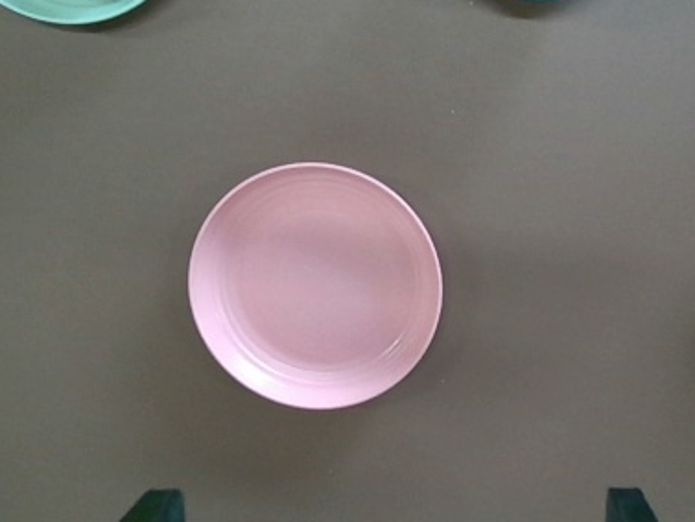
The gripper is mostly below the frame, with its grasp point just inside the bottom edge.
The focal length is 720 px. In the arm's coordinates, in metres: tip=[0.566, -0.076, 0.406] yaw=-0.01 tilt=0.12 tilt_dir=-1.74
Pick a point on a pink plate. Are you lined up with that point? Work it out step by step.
Pink plate: at (316, 284)
Where the gripper would land: (439, 205)
Error right in the picture ≈ -0.101 m
Error up in the picture ≈ -0.063 m
Picture right, in the arm's axes = (cos(yaw), sin(yaw)) = (cos(-0.01), sin(-0.01)) = (1.000, -0.010)
Picture up, in the arm's axes = (-sin(yaw), cos(yaw)) = (0.010, 1.000)
Move = error right × picture right + error up × picture up = -0.101 × (1.000, -0.010) + (-0.063) × (0.010, 1.000) = (-0.102, -0.062) m
Target = tip + move = (0.566, -0.076) + (-0.102, -0.062) = (0.464, -0.138) m
Distance to move = √((-0.102)² + (-0.062)²) = 0.119 m
Lined up (within 0.02 m)? 0.119 ≥ 0.02, so no
